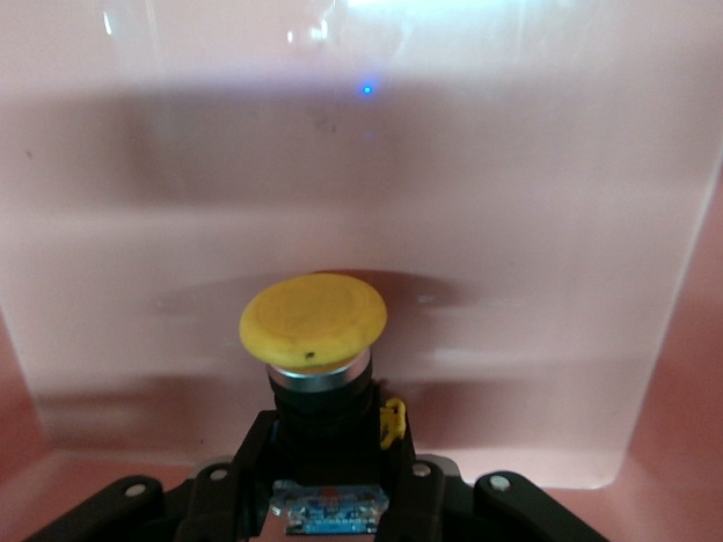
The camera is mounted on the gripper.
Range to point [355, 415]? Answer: 134 mm
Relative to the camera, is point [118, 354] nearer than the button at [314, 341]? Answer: no
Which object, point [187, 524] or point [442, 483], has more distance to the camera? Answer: point [442, 483]
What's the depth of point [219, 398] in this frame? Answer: 163 mm
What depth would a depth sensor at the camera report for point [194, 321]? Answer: 150 mm
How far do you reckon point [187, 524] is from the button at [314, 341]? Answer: 49 mm
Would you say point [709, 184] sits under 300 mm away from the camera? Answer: yes
